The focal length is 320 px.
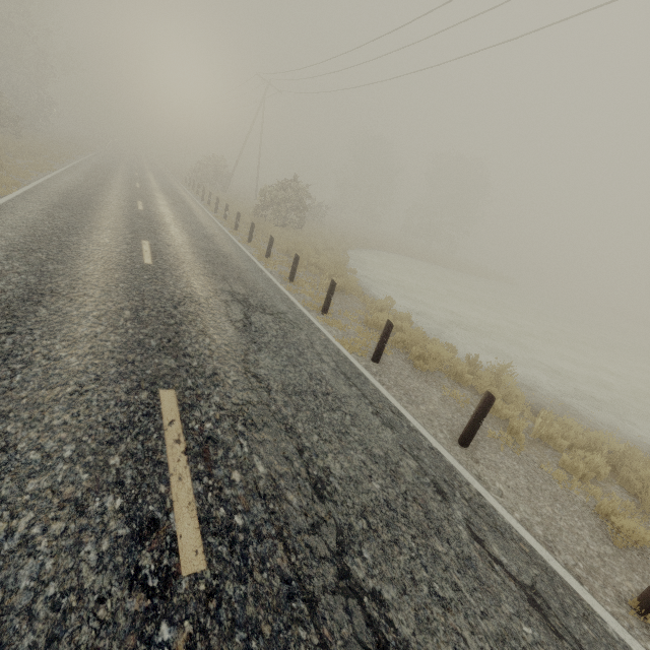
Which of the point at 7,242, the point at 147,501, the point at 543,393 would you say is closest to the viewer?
the point at 147,501

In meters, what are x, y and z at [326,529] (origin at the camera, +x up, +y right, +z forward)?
(-1.91, 0.01, 3.03)

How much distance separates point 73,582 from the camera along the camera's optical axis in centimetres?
215

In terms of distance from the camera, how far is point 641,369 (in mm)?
18625

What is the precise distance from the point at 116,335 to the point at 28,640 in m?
3.69

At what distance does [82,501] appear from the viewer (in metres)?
2.62

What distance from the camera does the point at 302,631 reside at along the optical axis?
7.46 feet

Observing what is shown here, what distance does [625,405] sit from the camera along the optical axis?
11102mm

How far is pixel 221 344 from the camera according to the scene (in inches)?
218

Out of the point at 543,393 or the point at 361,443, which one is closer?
the point at 361,443

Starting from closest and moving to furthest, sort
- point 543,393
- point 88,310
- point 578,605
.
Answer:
point 578,605, point 88,310, point 543,393

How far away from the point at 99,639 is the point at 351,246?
26.1 metres

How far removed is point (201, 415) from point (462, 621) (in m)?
3.17

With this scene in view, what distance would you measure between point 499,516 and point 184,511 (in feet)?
11.9

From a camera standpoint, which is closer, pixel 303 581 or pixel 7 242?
pixel 303 581

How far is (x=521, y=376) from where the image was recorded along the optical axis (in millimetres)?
10453

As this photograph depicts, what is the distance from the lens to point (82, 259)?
711 cm

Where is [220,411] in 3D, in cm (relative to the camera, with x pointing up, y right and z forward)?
(-108, -129, 403)

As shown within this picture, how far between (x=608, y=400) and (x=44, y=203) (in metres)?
19.8

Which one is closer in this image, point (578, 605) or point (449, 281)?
point (578, 605)

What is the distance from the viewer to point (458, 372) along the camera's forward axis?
307 inches
